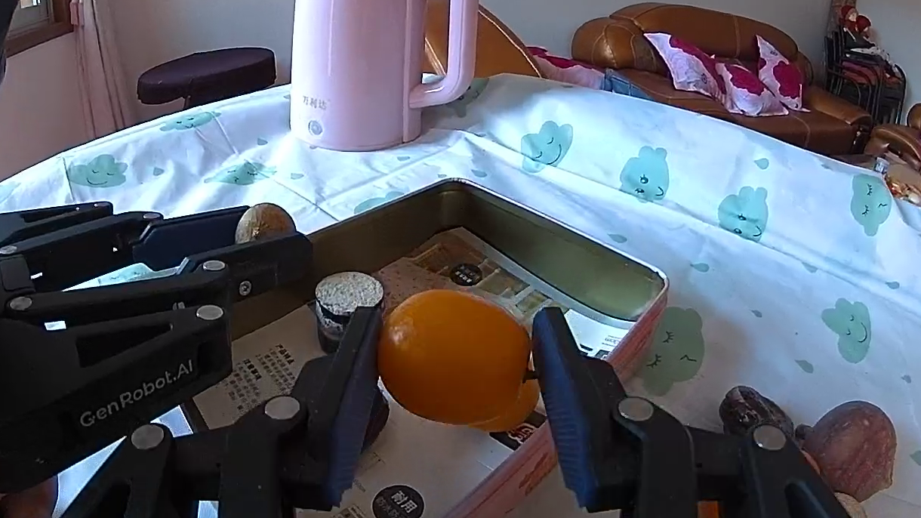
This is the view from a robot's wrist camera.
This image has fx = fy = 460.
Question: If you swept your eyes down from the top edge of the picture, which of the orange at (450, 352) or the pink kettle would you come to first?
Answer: the pink kettle

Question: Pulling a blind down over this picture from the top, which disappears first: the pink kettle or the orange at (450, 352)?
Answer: the pink kettle

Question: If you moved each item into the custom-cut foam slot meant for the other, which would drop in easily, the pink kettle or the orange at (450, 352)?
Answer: the orange

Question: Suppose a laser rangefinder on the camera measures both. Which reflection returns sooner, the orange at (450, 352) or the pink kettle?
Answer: the orange

